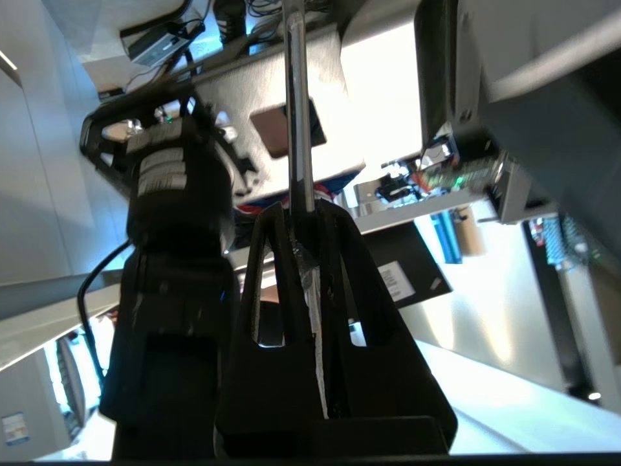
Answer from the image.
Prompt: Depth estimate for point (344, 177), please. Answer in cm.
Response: 39.7 centimeters

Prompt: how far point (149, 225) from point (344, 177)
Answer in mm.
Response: 187 millimeters

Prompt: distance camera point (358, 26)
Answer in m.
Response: 0.277 meters

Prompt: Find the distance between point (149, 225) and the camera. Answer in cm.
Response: 28.5 centimeters

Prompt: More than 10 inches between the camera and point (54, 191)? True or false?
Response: true

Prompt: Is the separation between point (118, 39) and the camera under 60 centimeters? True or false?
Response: false

